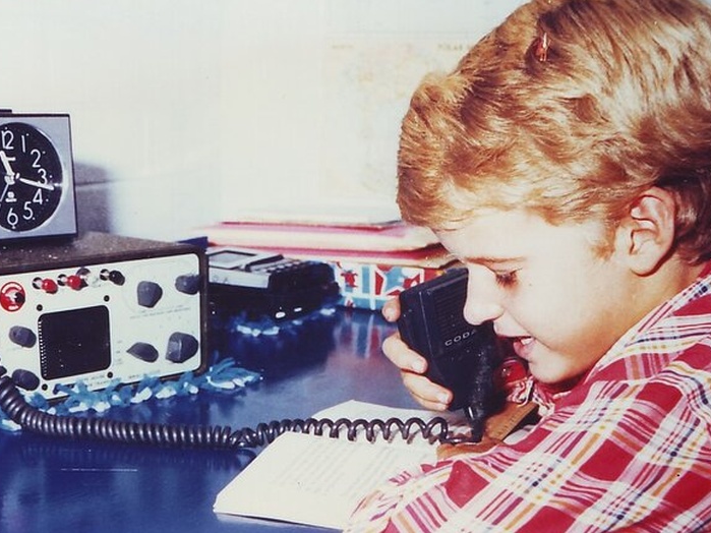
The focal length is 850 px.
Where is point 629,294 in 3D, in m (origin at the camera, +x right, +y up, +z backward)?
(0.26, -0.03, -0.80)

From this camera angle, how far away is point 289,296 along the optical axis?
148cm

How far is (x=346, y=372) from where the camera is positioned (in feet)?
3.96

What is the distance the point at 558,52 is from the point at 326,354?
68cm

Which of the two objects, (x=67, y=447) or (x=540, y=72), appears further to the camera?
(x=67, y=447)

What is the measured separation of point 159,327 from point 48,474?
282 millimetres

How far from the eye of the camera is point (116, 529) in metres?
0.74

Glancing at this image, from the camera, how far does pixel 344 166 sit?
6.11 ft

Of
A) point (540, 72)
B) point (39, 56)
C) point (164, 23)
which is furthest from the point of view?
point (164, 23)

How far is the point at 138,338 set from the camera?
108cm

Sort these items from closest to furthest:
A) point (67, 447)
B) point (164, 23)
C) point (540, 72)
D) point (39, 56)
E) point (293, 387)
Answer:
1. point (540, 72)
2. point (67, 447)
3. point (293, 387)
4. point (39, 56)
5. point (164, 23)

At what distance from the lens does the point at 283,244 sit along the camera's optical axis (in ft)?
5.32

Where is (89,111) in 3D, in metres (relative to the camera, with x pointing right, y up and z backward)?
(-0.48, 0.28, -1.52)

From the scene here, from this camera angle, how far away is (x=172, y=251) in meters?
1.09

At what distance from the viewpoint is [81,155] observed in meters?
1.51

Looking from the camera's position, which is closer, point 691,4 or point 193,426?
point 691,4

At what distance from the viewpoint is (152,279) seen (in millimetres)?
1084

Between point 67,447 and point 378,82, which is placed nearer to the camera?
point 67,447

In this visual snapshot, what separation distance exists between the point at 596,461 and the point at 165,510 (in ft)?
1.29

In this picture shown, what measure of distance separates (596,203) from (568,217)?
1.1 inches

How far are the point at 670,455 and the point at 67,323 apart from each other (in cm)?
70

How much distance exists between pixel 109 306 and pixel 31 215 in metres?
0.21

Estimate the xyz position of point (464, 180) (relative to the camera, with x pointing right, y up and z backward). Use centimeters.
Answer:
(10, 8, -80)
